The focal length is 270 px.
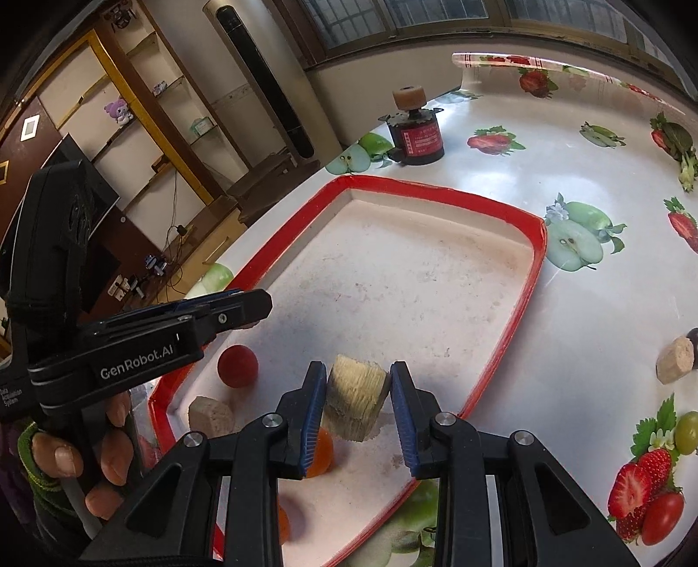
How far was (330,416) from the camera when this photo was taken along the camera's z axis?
11.2cm

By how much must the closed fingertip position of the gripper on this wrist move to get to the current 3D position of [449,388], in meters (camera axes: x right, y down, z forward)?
(0.051, 0.013, 0.010)

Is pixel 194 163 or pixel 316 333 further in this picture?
pixel 194 163

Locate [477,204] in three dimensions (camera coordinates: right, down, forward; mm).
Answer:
(90, -71, 177)

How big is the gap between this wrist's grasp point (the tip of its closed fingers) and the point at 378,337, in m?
0.048

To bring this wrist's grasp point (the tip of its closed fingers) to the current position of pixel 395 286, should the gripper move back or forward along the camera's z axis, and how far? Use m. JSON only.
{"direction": "forward", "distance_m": 0.062}

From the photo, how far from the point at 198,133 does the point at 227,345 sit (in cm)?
187.6

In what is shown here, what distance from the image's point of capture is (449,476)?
0.057 m

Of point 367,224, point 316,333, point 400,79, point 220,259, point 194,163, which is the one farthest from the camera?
point 194,163

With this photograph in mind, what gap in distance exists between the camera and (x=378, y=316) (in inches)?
7.17

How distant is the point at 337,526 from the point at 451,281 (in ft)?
0.568

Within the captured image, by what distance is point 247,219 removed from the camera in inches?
40.95

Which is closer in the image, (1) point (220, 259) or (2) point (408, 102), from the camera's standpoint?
(2) point (408, 102)

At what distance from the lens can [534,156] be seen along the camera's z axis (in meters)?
0.220

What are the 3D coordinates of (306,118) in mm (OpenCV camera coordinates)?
(-338, -1249, 1513)

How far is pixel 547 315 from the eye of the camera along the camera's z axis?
13.9cm

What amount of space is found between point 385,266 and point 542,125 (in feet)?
1.093

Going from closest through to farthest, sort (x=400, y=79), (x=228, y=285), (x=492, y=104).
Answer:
1. (x=228, y=285)
2. (x=492, y=104)
3. (x=400, y=79)

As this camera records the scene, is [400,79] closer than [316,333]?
No

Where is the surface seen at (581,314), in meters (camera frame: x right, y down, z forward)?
(0.146, 0.009, 0.128)

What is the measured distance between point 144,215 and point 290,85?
134.8cm

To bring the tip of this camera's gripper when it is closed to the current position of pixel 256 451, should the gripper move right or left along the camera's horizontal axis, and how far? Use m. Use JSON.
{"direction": "left", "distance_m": 0.030}

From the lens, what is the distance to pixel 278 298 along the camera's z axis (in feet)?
0.751

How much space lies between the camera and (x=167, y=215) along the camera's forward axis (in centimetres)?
153.0

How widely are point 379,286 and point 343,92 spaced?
6.227 feet

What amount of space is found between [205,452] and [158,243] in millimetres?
2129

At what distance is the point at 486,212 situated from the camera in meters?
0.175
